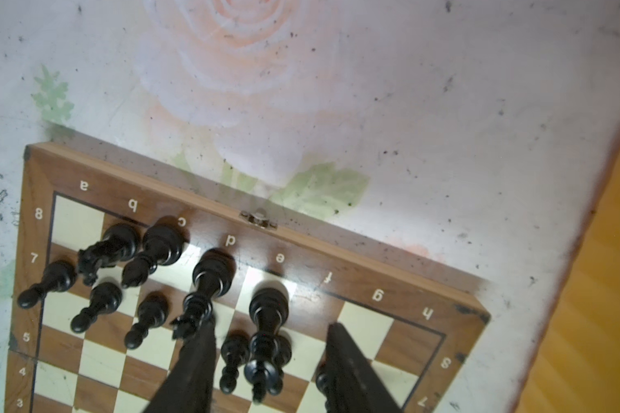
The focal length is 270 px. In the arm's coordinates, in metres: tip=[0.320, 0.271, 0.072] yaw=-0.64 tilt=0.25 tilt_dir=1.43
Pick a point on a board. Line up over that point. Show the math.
Board: pixel (416, 323)
Spot straight below the gripper: (278, 267)
Gap right in the image ≈ 0.069 m
Gap up in the image ≈ -0.025 m
Image right, in the arm's axes = (cos(yaw), sin(yaw)) = (cos(-0.64), sin(-0.64)) = (0.802, -0.597)
Image up, in the arm's axes = (-sin(yaw), cos(yaw)) = (0.597, 0.802)
Move = gap right * image right + gap up * image up = 0.069 * (0.802, -0.597) + (-0.025) * (0.597, 0.802) = (0.040, -0.061) m
New position = tip + move = (0.320, 0.271) + (0.040, -0.061) = (0.360, 0.210) m
Distance to move = sqrt(0.040^2 + (-0.061)^2) = 0.073 m
Lined up already (within 0.02 m)? 0.073 >= 0.02, so no
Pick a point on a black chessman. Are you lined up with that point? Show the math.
Black chessman: pixel (59, 275)
Spot straight below the gripper: (278, 267)
Gap right in the image ≈ -0.112 m
Gap up in the image ≈ -0.006 m
Image right, in the arm's axes = (cos(yaw), sin(yaw)) = (cos(-0.64), sin(-0.64)) = (0.802, -0.597)
Image up, in the arm's axes = (-sin(yaw), cos(yaw)) = (0.597, 0.802)
Move = gap right * image right + gap up * image up = -0.112 * (0.802, -0.597) + (-0.006) * (0.597, 0.802) = (-0.093, 0.062) m
New position = tip + move = (0.320, 0.271) + (-0.093, 0.062) = (0.227, 0.333) m
Distance to move = sqrt((-0.093)^2 + 0.062^2) = 0.112 m
Lined up (within 0.02 m)? 0.112 >= 0.02, so no
